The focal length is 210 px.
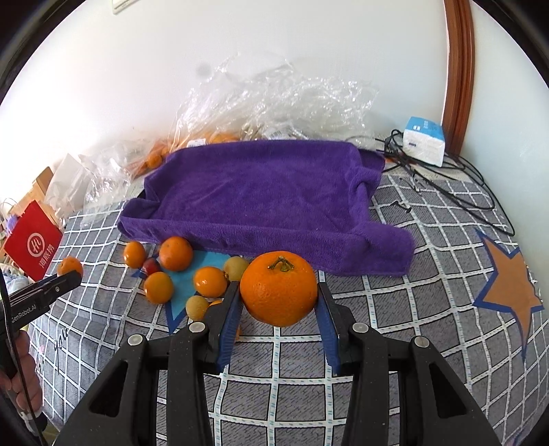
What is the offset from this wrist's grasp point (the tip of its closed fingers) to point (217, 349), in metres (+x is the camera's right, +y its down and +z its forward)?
(-0.023, 0.005, -0.064)

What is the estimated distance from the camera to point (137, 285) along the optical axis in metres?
0.21

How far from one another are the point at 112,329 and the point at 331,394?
238 mm

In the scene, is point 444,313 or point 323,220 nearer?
point 444,313

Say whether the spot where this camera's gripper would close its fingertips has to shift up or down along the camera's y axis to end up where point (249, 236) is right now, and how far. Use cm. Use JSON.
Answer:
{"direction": "up", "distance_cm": 3.4}

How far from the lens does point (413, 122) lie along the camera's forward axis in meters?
0.34

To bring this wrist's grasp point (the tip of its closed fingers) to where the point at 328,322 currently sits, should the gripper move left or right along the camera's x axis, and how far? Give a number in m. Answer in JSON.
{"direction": "right", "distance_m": 0.020}

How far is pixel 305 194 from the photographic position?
27.3 cm

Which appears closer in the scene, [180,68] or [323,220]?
[323,220]

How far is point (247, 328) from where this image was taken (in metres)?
0.17

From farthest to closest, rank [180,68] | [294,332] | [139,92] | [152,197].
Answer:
[139,92], [180,68], [152,197], [294,332]

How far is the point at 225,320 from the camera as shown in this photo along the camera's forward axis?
0.08m

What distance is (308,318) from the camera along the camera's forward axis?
0.17 metres

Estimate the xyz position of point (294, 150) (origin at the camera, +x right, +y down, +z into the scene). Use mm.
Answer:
(27, -137, 330)

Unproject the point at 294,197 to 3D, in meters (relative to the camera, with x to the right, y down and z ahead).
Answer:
(0.021, -0.047, 0.270)

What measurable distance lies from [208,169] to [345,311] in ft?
1.13

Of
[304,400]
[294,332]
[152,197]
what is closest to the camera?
[304,400]

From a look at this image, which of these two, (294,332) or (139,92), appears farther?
(139,92)

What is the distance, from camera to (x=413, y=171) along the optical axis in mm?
293

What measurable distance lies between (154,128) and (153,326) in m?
0.51

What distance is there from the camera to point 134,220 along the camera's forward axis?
23.6 cm

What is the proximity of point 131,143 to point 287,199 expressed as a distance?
42.2 centimetres

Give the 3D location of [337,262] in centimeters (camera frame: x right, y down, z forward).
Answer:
(5.5, 2.6, 19.1)

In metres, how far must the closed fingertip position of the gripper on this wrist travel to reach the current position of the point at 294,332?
0.06

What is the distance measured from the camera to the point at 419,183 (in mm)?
278

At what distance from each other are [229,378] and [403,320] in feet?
0.52

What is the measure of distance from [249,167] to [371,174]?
0.650 ft
